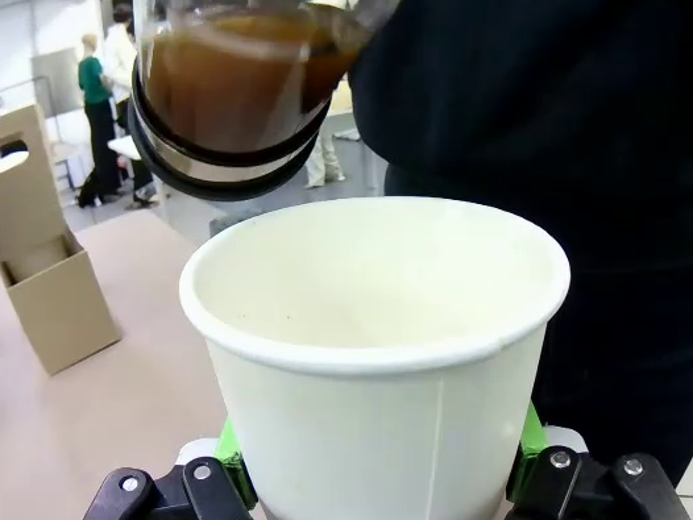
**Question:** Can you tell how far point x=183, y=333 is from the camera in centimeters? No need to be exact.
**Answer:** 40 centimetres

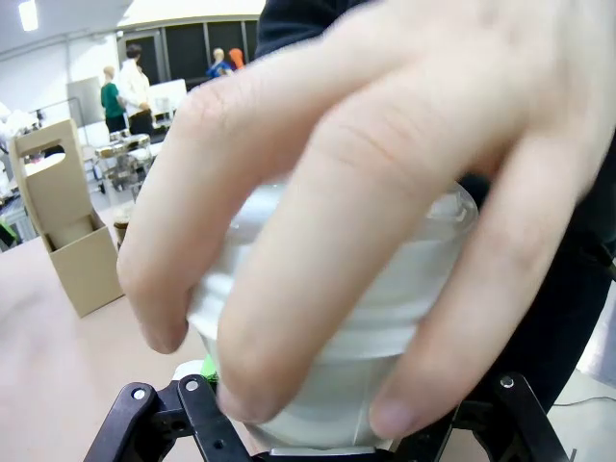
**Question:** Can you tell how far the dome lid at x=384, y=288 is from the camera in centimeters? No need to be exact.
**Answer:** 7 centimetres

